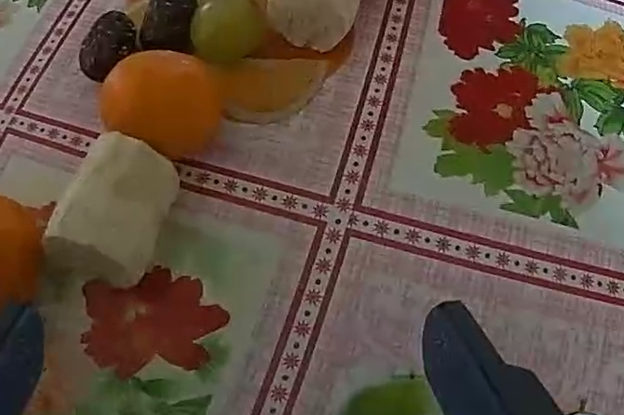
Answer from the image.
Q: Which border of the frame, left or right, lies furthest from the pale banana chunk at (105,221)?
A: Right
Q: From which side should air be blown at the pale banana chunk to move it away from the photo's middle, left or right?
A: Right
